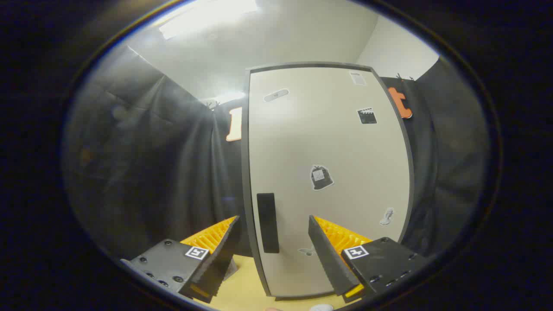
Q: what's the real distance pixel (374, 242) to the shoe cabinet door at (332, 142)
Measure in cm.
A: 18.5 centimeters
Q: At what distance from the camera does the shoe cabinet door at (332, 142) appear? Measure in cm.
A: 21.9 centimeters
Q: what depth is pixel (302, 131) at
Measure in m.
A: 0.228 meters
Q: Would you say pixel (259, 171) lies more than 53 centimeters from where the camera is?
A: No
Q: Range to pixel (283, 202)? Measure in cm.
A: 21.2 centimeters
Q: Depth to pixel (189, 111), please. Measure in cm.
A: 67.1 centimeters
